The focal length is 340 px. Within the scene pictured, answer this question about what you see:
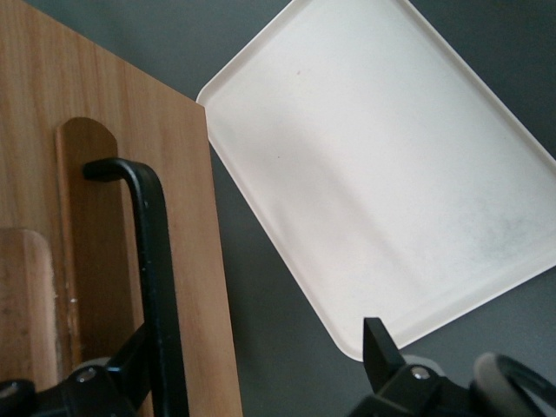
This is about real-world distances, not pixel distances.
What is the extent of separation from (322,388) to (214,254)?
0.25 metres

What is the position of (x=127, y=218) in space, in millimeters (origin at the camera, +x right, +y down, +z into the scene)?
(-75, 5, 162)

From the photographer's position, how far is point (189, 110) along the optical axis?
0.23 m

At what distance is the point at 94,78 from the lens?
166 mm

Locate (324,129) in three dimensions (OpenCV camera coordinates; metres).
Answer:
(0.048, -0.090, 0.381)

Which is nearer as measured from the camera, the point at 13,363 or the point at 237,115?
the point at 13,363

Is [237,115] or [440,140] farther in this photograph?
[237,115]

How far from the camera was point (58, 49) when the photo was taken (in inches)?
5.96

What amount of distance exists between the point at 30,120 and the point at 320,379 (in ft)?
1.20

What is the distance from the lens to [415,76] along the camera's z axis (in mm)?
347

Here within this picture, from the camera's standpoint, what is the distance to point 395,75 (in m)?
0.35

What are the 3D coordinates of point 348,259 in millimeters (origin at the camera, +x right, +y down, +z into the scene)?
(73, 56, 368)

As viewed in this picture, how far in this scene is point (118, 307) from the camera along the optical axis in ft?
0.48

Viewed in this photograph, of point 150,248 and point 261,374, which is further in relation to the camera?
point 261,374

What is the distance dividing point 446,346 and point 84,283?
33.3cm

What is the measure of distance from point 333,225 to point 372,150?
3.62 inches

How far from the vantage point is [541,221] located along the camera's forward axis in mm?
305

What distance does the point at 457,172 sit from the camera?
0.33m

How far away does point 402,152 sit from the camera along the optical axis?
35.0cm

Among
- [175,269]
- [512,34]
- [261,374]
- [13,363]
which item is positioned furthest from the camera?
[261,374]

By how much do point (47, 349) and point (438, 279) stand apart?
32.4 cm

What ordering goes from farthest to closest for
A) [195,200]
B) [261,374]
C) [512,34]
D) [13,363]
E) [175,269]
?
1. [261,374]
2. [512,34]
3. [195,200]
4. [175,269]
5. [13,363]

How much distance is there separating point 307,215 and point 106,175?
0.876 ft
